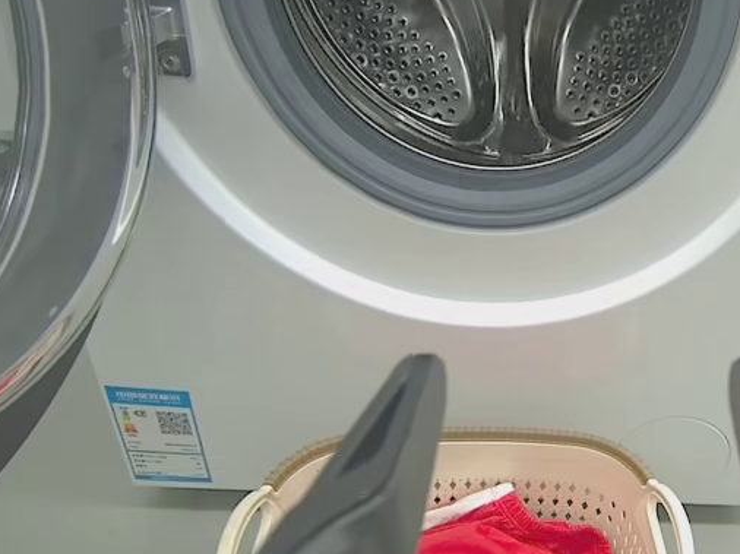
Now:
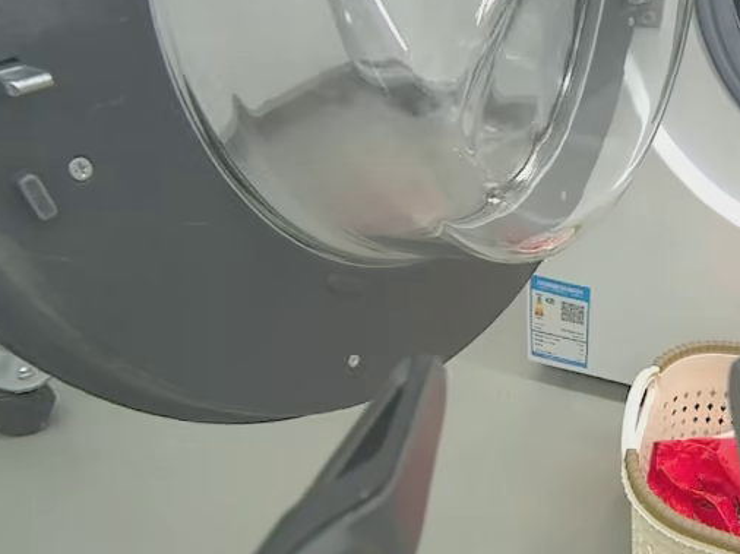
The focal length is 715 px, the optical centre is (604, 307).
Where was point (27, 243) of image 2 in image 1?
out of view
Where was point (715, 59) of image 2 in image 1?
[280, 110]
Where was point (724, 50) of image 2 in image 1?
[288, 100]
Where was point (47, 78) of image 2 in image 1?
out of view
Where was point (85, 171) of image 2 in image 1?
out of view
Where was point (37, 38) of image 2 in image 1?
out of view
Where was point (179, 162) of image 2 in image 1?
out of view
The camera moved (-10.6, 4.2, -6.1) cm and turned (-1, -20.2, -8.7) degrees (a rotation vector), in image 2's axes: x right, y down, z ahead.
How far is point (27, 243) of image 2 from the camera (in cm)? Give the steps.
Same point in image 1: out of view, so can't triangulate
Depth: about 21.1 cm
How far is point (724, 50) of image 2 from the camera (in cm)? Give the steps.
Same point in image 1: (288, 100)
Lens distortion: small
Corrected for the turn = (288, 100) rotated by (1, 20.2, 8.7) degrees = (589, 79)
Disparity in x = 589 - 724 = -135 px
Pixels from centre = 589 - 604 = -15 px
Depth = (focal length * move right - pixels from centre * move ahead) / disparity = (715 * (-10.6) - (-15) * (-6.1)) / (-135) = (-7579 - 91.5) / (-135) = -7670.5 / (-135) = 56.8 cm
